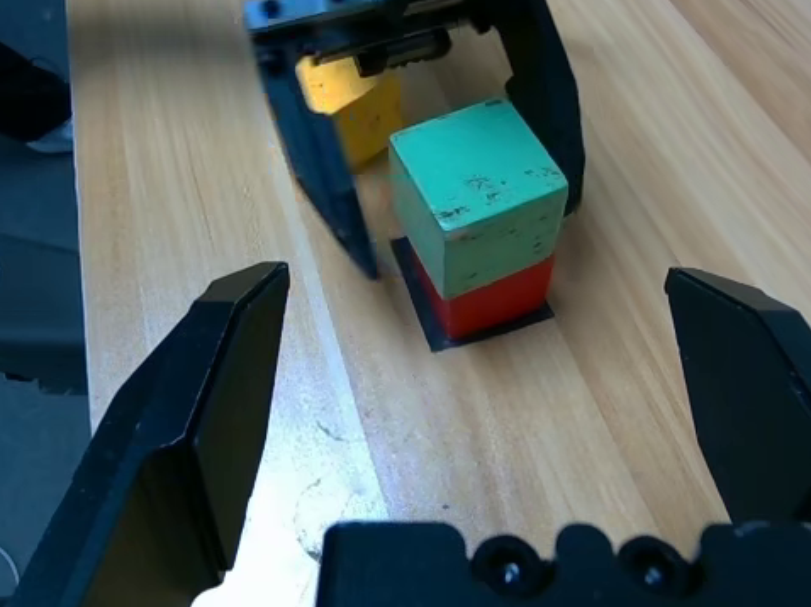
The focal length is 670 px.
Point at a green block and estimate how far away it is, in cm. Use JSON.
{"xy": [484, 190], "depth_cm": 20.1}
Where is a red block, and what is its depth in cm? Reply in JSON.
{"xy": [497, 304], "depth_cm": 24.1}
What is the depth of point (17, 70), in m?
1.177
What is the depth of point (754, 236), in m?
0.265
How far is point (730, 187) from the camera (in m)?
0.279
